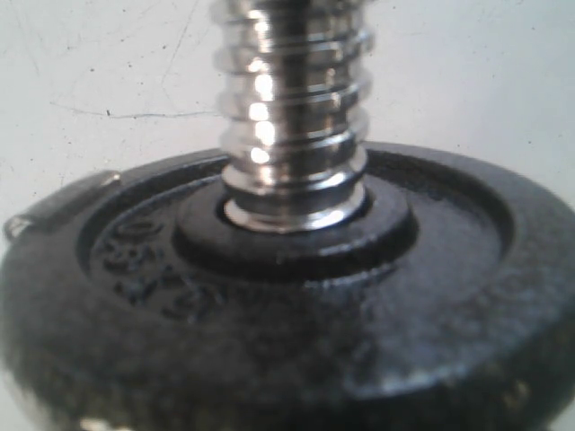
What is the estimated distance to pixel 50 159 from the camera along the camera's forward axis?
17.4 cm

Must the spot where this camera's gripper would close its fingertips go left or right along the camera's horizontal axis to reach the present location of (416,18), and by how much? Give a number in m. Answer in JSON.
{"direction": "right", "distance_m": 0.050}

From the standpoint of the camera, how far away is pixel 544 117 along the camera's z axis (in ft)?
0.61

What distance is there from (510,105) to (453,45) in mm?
34

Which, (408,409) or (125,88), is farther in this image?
(125,88)

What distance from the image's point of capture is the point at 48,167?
0.17 metres

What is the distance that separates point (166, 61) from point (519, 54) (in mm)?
143

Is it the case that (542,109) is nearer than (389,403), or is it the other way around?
(389,403)

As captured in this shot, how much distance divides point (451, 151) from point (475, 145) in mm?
10

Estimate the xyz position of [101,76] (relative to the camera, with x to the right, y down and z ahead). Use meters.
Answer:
(-0.072, -0.047, 0.176)

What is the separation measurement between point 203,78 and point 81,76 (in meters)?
0.05

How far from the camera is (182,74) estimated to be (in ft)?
0.58

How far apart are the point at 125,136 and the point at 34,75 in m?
0.04

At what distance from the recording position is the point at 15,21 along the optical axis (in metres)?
0.17

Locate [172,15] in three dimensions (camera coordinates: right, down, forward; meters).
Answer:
(-0.045, -0.071, 0.177)

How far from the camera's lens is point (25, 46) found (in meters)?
0.17

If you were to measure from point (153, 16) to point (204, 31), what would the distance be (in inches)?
0.81

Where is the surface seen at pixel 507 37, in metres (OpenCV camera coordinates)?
(0.090, -0.065, 0.182)

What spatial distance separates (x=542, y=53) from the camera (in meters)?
0.18

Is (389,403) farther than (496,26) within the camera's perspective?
No

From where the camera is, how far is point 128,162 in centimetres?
17.7

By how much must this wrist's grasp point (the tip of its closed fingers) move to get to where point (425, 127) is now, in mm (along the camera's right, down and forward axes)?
(55, -59, 61)

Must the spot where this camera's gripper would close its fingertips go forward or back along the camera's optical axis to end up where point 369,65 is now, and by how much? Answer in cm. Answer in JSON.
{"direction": "forward", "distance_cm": 5.7}

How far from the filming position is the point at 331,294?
2.92 inches

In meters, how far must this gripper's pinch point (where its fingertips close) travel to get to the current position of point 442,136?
0.10
